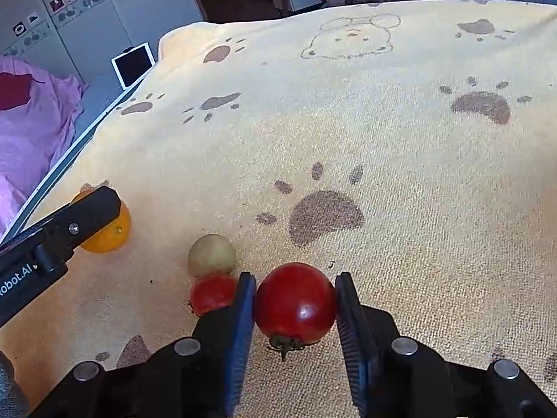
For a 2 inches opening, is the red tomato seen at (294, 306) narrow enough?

Yes

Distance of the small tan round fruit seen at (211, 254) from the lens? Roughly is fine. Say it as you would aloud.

Seven inches

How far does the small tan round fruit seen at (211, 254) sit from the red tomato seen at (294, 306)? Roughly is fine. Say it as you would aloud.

Three inches

